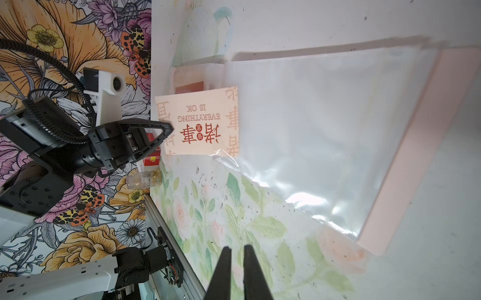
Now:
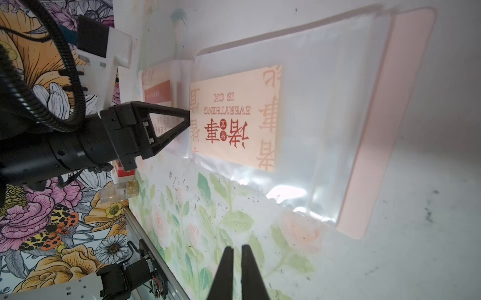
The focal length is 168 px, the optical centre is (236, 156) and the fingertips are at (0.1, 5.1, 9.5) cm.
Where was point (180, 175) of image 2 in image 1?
[208, 172]
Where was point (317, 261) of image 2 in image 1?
[358, 282]
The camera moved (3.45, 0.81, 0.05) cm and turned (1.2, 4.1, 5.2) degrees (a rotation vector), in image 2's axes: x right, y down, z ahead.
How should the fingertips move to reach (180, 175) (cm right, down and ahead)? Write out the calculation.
In image 1: (208, 172)
Lens distortion: small
With the camera's turn undone = (208, 172) rotated by (-1.2, -4.1, -5.2) degrees = (197, 179)
Shift in x = 197 - 180 = 17 px
Pixels from centre = 197 - 236 = -39 px
Depth = (focal length * move right - pixels from centre * move ahead) / shift = (168 * 3.45 - (-39) * 0.05) / 17 = (579.6 - (-1.95)) / 17 = 581.55 / 17 = 34.2 cm
Right of the camera: about -11.2 cm
Down from the camera: about 3.6 cm
Offset = (right, down, depth) - fingertips = (-11.2, 3.6, 34.2) - (0.1, 5.1, 9.5) = (-11.3, -1.5, 24.7) cm
Would the fingertips close on that exact spot? no
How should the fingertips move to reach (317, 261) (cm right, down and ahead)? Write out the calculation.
In image 1: (358, 282)
Lens distortion: small
With the camera's turn undone = (358, 282) rotated by (-1.2, -4.1, -5.2) degrees = (353, 270)
Shift in x = 353 - 317 = 36 px
Pixels from centre = 353 - 236 = 117 px
Depth = (focal length * move right - pixels from centre * move ahead) / shift = (168 * 3.45 - 117 * 0.05) / 36 = (579.6 - 5.85) / 36 = 573.75 / 36 = 15.9 cm
Right of the camera: about 7.7 cm
Down from the camera: about 9.2 cm
Offset = (right, down, depth) - fingertips = (7.7, 9.2, 15.9) - (0.1, 5.1, 9.5) = (7.6, 4.1, 6.4) cm
Would the fingertips close on that exact spot? no
